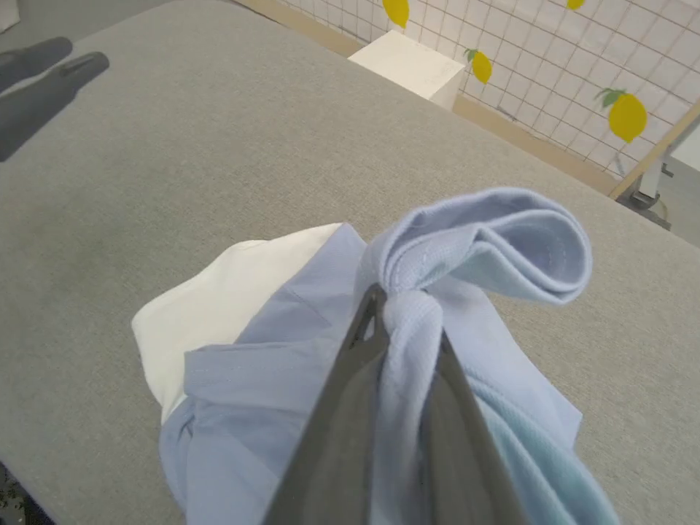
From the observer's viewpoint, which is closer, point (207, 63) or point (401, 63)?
point (207, 63)

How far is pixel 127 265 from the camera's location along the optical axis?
0.971 feet

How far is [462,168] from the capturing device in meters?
0.36

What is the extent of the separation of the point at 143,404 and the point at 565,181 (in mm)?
436

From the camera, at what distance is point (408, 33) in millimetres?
877

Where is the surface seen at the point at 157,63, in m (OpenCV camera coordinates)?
(-0.223, -0.233, 0.431)

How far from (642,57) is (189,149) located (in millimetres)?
780

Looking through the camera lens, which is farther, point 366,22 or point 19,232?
point 366,22

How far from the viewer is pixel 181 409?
0.786 feet

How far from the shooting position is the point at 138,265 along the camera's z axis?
11.64 inches

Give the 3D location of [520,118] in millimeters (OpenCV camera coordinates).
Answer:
(414, -350, 832)

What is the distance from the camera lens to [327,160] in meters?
0.35

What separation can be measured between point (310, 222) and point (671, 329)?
32.4 centimetres

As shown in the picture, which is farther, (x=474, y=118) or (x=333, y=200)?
(x=474, y=118)

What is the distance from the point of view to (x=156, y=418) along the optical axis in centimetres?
24.6

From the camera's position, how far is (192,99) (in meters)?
0.39

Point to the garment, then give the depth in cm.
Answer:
(266, 378), 23.0 cm

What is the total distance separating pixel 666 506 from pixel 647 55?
2.428 ft
